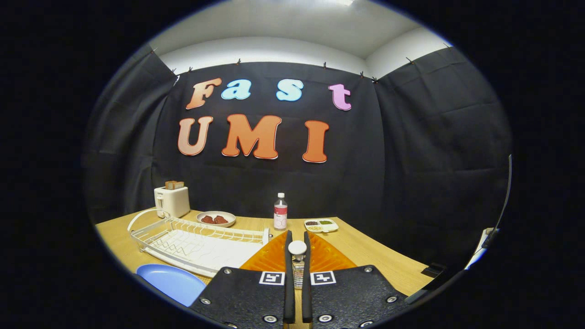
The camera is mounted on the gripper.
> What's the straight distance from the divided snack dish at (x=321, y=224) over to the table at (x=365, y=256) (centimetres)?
30.6 cm
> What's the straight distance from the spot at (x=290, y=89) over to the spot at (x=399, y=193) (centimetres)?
111.6 cm
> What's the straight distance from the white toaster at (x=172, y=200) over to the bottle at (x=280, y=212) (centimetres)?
50.8 cm
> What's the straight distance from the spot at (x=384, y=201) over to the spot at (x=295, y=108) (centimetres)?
97.5 cm
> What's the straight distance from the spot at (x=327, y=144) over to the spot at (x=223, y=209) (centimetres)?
79.7 cm
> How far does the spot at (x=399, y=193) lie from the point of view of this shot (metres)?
0.833 m
